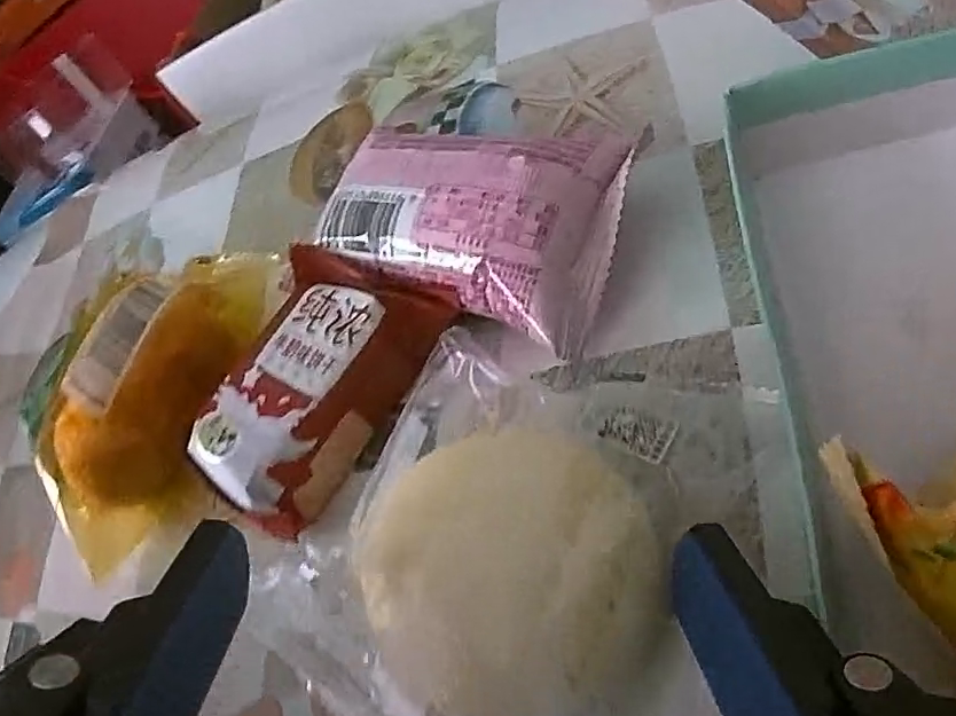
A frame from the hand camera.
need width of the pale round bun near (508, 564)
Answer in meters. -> 0.054
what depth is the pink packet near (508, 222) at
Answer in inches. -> 6.6
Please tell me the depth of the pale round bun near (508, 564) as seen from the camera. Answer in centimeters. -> 12.0
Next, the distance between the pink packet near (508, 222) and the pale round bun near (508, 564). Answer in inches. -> 3.3
